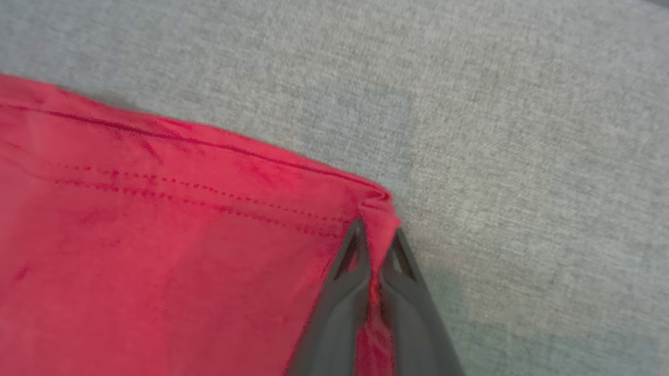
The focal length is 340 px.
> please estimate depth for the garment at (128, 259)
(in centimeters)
10.4 cm
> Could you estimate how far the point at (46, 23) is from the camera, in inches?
4.6 in
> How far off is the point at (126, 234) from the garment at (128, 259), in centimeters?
0.8 cm
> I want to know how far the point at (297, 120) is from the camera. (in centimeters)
10.8 cm
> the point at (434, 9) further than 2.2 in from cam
Yep
